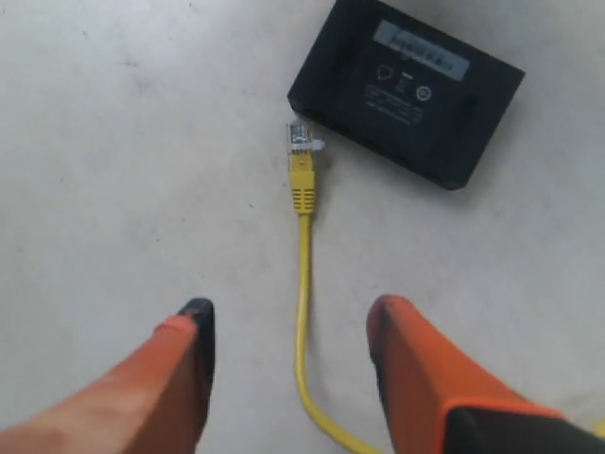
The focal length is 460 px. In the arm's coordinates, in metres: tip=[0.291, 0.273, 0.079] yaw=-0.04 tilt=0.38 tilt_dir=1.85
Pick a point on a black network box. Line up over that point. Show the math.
Black network box: at (406, 90)
Going straight down, the gripper lands at: (321, 278)
Error right in the picture ≈ 0.035 m
Error up in the picture ≈ 0.080 m
Picture right, in the arm's axes = (cos(yaw), sin(yaw)) = (cos(-0.04), sin(-0.04)) = (0.999, -0.040)
Picture up, in the arm's axes = (-sin(yaw), cos(yaw)) = (0.040, 0.999)
Move = error right × picture right + error up × picture up = 0.035 × (0.999, -0.040) + 0.080 × (0.040, 0.999) = (0.038, 0.079) m
Goal = tip + move = (0.291, 0.273) + (0.038, 0.079) = (0.329, 0.352) m
Length of the move = √(0.038² + 0.079²) = 0.088 m
Lined up already (within 0.02 m)? 0.088 ≥ 0.02, so no
